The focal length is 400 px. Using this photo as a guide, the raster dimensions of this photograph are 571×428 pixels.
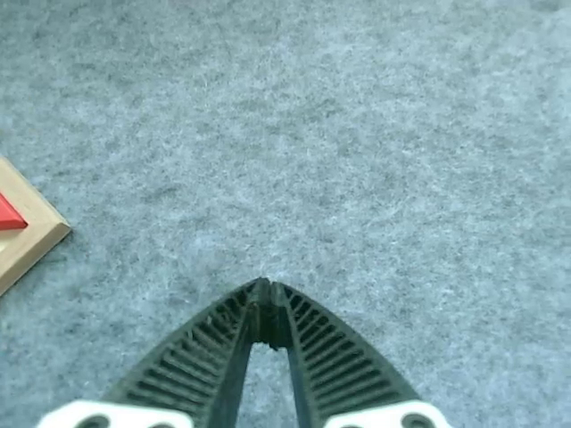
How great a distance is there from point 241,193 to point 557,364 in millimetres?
132

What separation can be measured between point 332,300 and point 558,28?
167mm

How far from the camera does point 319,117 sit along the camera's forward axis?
182 mm

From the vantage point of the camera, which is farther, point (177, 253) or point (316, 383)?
point (177, 253)

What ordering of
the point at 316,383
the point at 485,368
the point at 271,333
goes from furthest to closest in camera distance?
the point at 485,368
the point at 271,333
the point at 316,383

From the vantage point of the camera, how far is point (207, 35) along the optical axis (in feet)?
0.672

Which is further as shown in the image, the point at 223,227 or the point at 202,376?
the point at 223,227

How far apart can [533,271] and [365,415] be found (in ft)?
0.350

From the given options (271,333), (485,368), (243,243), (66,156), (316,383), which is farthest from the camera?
(66,156)

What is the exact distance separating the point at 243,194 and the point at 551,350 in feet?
0.421

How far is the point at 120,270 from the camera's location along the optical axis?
16.4 centimetres

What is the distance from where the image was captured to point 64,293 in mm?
162

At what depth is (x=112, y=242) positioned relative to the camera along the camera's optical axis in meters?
0.168

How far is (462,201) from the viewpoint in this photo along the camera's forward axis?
0.162 meters

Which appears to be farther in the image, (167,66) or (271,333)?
(167,66)

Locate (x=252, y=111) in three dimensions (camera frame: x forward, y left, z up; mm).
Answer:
(187, 20, 48)

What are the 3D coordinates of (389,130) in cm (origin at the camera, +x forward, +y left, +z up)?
(17.7, -4.1, 3.7)

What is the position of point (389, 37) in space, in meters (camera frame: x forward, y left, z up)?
(0.195, -0.045, 0.085)

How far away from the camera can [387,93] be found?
184 millimetres

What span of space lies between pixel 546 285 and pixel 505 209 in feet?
0.103

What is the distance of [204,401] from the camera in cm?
8.1

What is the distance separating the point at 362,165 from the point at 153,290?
0.100 meters

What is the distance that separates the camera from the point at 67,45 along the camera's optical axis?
21.0cm
